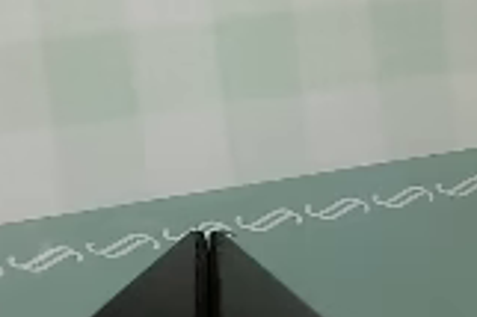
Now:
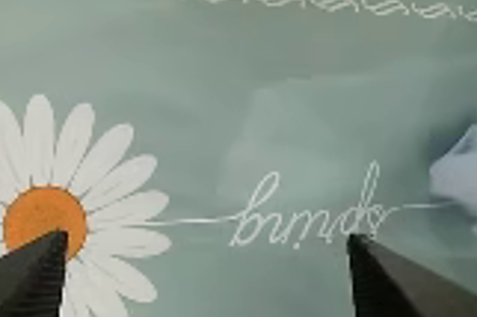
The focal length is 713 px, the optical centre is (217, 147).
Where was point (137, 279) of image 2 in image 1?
out of view
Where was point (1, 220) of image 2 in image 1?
out of view
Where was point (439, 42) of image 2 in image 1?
out of view
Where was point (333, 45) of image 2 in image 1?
[411, 247]
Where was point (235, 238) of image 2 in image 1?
out of view
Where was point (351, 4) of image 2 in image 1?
[429, 197]
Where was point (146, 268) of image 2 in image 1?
out of view
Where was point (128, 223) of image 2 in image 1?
out of view
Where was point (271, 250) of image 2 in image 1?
out of view
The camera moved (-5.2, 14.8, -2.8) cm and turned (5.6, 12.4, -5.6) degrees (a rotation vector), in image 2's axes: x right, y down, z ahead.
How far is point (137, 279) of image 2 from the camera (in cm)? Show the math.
Match in image 1: out of view, so can't triangulate
Estimated depth ≈ 34.0 cm
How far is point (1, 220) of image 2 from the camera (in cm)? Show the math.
Match in image 1: out of view, so can't triangulate
Estimated depth ≈ 31.5 cm
